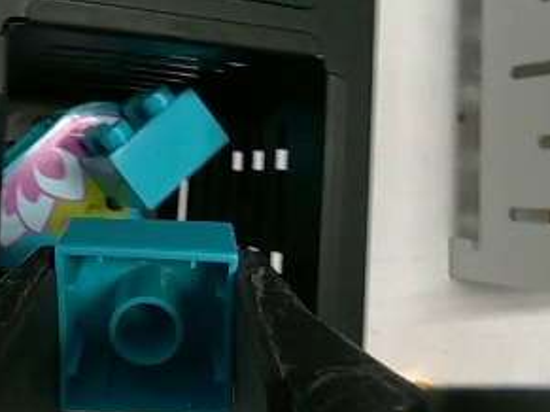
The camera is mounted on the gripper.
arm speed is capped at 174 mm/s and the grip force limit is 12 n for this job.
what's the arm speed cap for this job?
the arm speed is capped at 174 mm/s.
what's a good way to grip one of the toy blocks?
pinch it by two opposite flat sides
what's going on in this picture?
a gripper is holding a teal toy block above a black slotted bin that has another teal block and a colorful printed item in it.
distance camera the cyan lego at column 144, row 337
The estimated depth of the cyan lego at column 144, row 337 from the camera is 13.4 centimeters.
